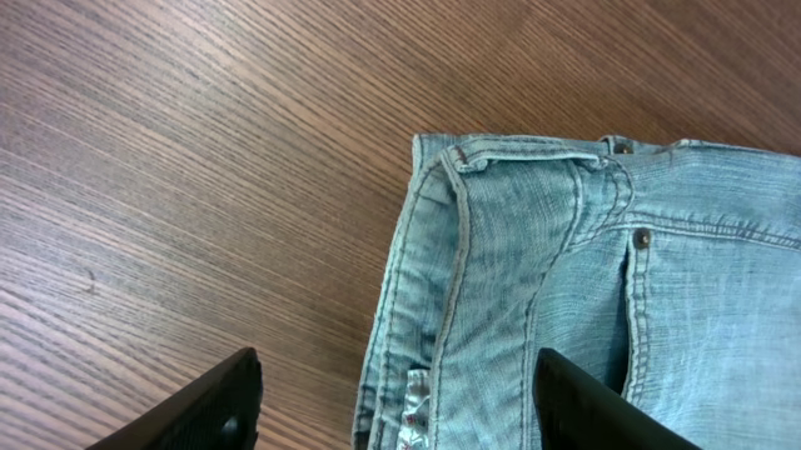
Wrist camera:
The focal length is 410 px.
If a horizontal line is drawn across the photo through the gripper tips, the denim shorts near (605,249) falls above it.
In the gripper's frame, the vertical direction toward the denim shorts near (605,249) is down.
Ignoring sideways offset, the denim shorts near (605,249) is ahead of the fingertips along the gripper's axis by 9.7cm.
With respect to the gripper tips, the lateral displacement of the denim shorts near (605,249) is 9.7cm right.
